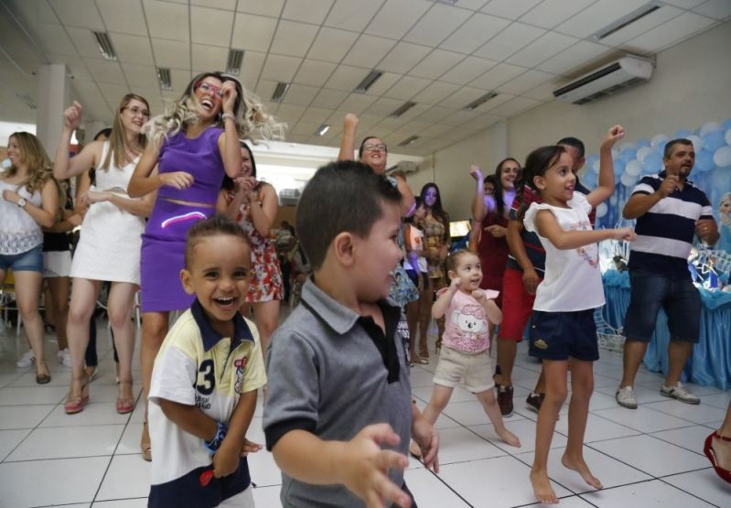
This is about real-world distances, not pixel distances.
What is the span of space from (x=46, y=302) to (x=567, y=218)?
524 cm

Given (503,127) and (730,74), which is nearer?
(730,74)

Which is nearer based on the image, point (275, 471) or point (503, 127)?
point (275, 471)

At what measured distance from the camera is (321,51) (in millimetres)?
5695

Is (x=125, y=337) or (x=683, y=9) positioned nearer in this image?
(x=125, y=337)

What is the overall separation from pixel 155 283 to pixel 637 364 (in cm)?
280

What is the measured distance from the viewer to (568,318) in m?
1.69

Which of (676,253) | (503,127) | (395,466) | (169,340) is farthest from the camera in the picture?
(503,127)

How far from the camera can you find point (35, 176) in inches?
114

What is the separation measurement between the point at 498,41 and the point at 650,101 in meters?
2.08

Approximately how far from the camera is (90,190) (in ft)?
7.27

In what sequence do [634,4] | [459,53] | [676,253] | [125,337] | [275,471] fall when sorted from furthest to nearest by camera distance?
[459,53] > [634,4] > [676,253] > [125,337] > [275,471]

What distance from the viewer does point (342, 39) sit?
538 centimetres

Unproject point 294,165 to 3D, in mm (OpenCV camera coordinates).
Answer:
(-2233, -2777, 13914)

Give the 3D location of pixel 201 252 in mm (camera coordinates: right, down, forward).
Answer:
(-400, -4, 1085)

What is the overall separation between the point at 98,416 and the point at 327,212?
2.27 metres

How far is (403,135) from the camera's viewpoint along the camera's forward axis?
9344mm

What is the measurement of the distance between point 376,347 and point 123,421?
209cm

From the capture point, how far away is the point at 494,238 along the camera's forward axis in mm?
3105

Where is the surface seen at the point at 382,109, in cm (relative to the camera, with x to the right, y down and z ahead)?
(31, -254, 782)

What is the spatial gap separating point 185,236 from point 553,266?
1447 mm

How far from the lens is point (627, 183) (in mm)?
4812

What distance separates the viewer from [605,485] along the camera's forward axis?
5.76 ft
